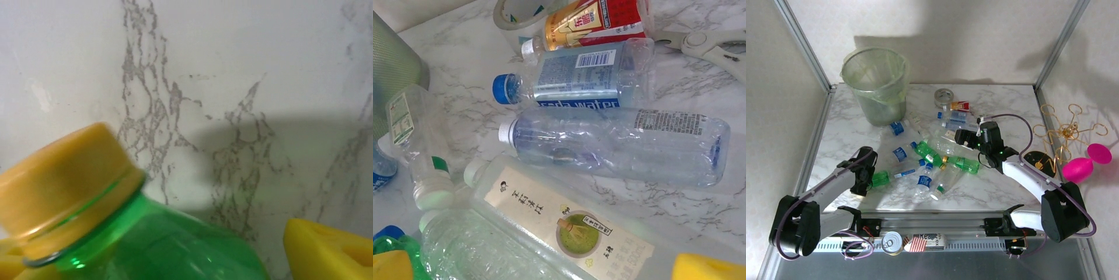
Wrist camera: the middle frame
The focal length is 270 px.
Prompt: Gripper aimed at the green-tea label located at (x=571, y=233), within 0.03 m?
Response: No.

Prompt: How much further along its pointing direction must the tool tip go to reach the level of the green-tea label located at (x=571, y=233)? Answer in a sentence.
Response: The remaining forward travel before the fingers are even with the green-tea label located at (x=571, y=233) is 6.6 cm.

